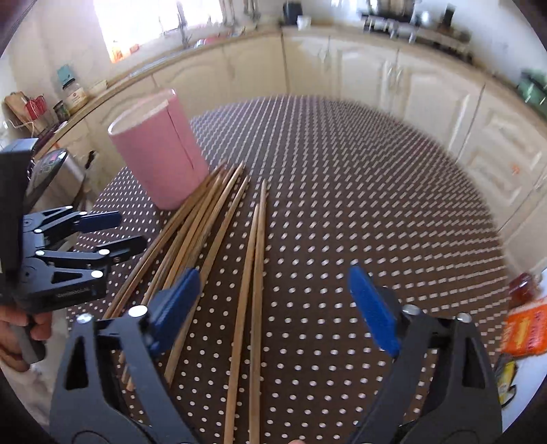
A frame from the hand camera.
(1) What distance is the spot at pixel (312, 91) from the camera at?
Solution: 1093mm
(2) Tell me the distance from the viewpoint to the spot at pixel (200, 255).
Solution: 219mm
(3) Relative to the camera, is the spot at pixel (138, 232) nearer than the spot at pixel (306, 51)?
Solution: yep
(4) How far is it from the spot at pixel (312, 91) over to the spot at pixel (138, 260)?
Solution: 1245mm
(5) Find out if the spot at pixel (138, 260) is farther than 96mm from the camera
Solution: yep
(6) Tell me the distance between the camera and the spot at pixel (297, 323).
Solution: 167mm
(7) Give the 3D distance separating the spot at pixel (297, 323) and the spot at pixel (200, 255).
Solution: 124mm
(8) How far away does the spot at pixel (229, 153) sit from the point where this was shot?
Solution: 331mm
